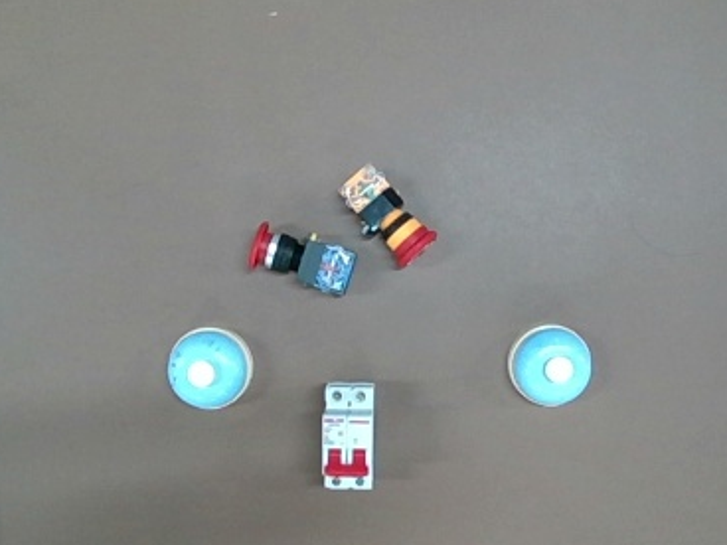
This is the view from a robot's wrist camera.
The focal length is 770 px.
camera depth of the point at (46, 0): 611 millimetres.
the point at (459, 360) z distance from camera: 601 millimetres.
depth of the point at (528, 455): 599 millimetres.
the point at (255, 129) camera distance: 605 millimetres.
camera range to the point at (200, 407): 608 millimetres.
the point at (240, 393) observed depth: 581 millimetres.
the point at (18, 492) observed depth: 614 millimetres.
